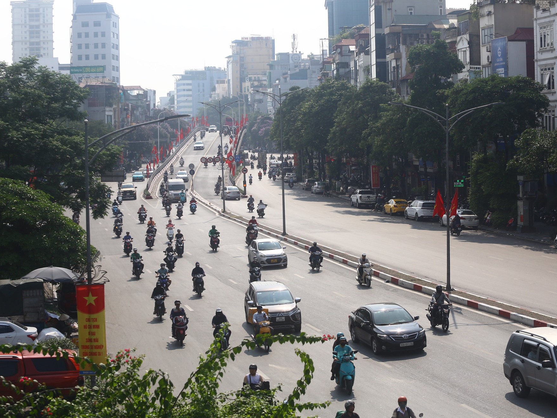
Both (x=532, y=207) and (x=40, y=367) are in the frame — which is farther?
(x=532, y=207)

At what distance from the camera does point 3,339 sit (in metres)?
18.4

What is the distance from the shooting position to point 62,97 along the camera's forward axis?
111 feet

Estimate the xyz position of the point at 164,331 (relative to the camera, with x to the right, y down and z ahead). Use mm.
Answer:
(-3845, 4132, 21674)

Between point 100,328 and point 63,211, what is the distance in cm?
1417

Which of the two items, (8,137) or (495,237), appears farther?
(495,237)

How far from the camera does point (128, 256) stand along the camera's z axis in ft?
127

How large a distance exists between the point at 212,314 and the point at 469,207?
1179 inches

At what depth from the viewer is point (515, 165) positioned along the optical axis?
128 ft

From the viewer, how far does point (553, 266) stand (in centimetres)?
2994

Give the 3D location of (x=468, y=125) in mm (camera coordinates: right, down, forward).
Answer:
(13266, -5858, 44660)

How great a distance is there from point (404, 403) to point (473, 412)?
2576 mm

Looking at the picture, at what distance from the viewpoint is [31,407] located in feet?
22.7

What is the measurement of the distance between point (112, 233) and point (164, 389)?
4334 centimetres

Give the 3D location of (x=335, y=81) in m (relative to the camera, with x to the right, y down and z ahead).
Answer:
(7.05, -15.74, 78.78)

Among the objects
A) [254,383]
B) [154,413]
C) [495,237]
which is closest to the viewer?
[154,413]

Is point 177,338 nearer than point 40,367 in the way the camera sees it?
No

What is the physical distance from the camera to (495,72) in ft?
173

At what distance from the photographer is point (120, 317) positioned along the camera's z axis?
23.9 metres

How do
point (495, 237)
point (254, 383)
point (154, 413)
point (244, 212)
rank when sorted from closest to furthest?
point (154, 413), point (254, 383), point (495, 237), point (244, 212)

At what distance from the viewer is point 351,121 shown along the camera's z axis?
63655mm

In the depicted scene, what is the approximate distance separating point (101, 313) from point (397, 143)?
1722 inches

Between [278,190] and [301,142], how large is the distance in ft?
21.2
